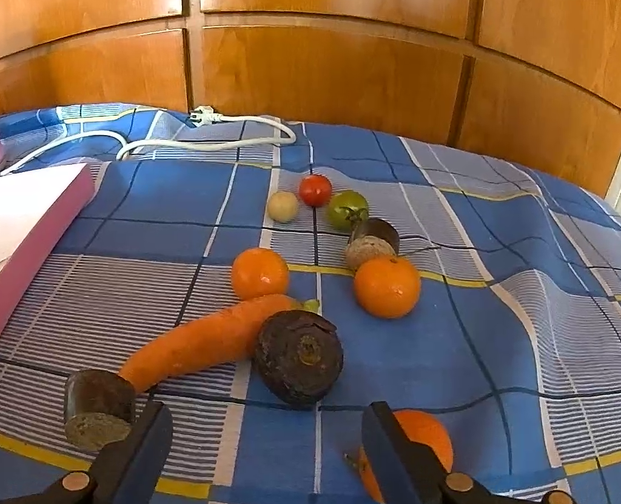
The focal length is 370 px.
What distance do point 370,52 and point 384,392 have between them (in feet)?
1.49

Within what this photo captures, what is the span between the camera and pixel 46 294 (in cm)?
20.0

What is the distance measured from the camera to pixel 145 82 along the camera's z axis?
46.5 centimetres

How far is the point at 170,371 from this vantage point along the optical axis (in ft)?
0.51

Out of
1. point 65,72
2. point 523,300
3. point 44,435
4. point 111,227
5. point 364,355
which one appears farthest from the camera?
point 65,72

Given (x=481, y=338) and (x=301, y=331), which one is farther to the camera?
(x=481, y=338)

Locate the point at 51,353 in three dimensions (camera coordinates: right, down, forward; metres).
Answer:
(-0.141, 0.052, 0.162)

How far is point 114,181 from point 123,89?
242mm

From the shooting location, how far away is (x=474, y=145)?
1.771 feet

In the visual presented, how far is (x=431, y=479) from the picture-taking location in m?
0.07

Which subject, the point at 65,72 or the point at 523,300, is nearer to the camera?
the point at 523,300

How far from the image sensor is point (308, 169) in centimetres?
37.7

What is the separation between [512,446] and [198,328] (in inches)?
6.32

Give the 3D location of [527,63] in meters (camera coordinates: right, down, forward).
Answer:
(0.340, -0.302, 0.455)

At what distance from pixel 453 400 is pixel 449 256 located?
0.14 meters

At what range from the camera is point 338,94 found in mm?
496

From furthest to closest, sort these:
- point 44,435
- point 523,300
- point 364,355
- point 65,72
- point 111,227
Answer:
point 65,72 → point 111,227 → point 523,300 → point 364,355 → point 44,435

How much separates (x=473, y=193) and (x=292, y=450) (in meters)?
0.35

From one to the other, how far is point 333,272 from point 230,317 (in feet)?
0.33

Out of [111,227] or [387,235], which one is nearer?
[387,235]

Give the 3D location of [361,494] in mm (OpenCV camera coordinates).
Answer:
(24, 96, 127)

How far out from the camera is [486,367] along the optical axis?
0.604ft

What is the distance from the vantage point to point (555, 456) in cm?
14.3
